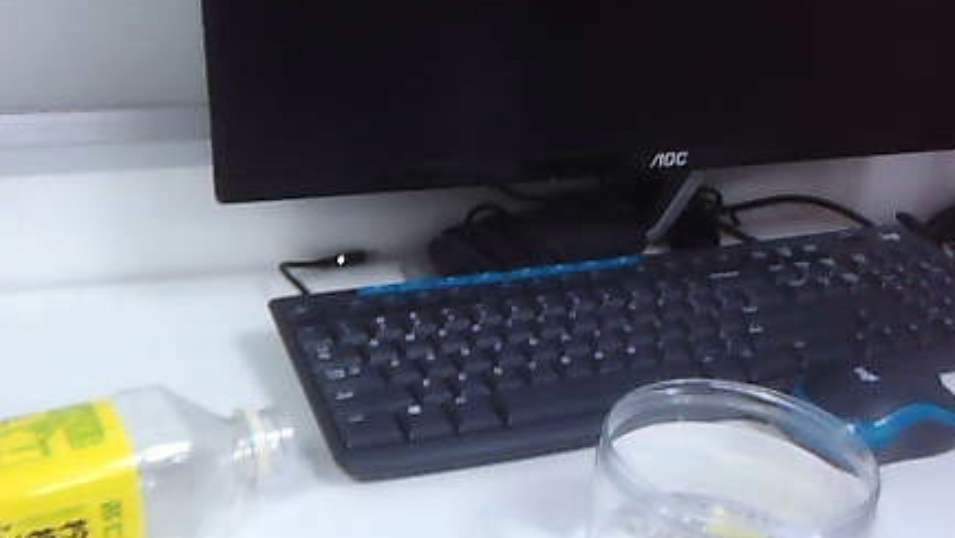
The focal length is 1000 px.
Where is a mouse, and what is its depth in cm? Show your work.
Position in the image: (903, 411)
Edges: (844, 367), (946, 450)
Size in the image = sqrt((946 - 844)^2 + (450 - 367)^2) = 132 px
Actual size ≈ 6.3 cm
Depth = focal length * actual size / size in the image = 1000 * 6.3 / 132 = 47.7 cm
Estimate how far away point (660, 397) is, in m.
0.403
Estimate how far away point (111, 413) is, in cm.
38.2
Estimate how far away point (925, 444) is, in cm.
48.1
